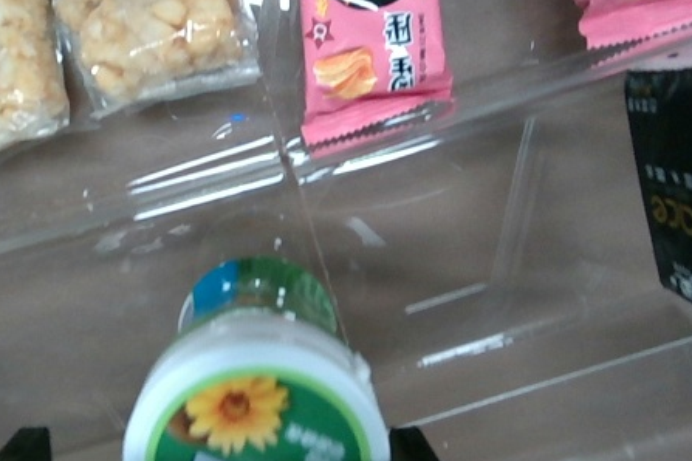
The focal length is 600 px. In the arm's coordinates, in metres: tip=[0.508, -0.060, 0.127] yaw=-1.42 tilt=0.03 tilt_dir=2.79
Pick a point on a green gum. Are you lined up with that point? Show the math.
Green gum: pixel (259, 441)
Going straight down, the gripper lands at: (224, 434)
Error right in the picture: about 0.010 m
Error up in the picture: about 0.016 m
Picture right, in the arm's axes = (cos(yaw), sin(yaw)) = (cos(-1.42), sin(-1.42)) = (0.150, -0.989)
Picture up, in the arm's axes = (-sin(yaw), cos(yaw)) = (0.989, 0.150)
Move = error right * picture right + error up * picture up = 0.010 * (0.150, -0.989) + 0.016 * (0.989, 0.150) = (0.017, -0.007) m
New position = tip + move = (0.508, -0.060) + (0.017, -0.007) = (0.525, -0.067) m
Length of the move = sqrt(0.017^2 + (-0.007)^2) = 0.018 m
Lined up (within 0.02 m)? 0.018 < 0.02, so yes
